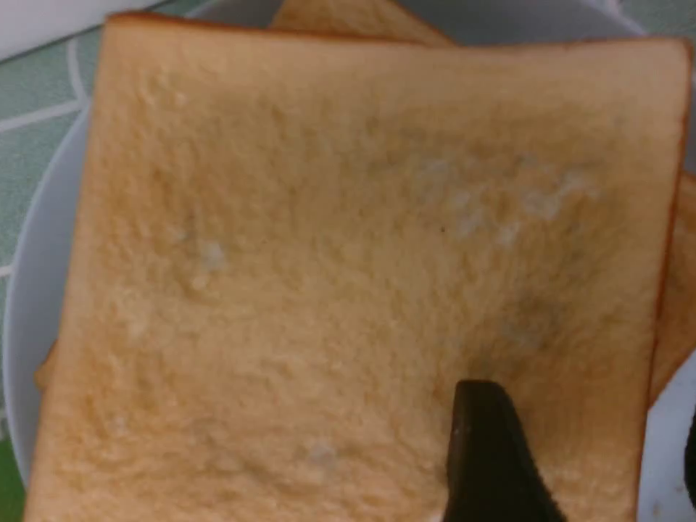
### What's the z-distance of the surface at column 543, row 333 from the camera?
Approximately 12.8cm.

### Locate the top slice and estimate the distance from the camera (centimeters).
column 347, row 254, 13.1cm

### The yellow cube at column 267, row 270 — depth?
No yellow cube in view, so I can't say.

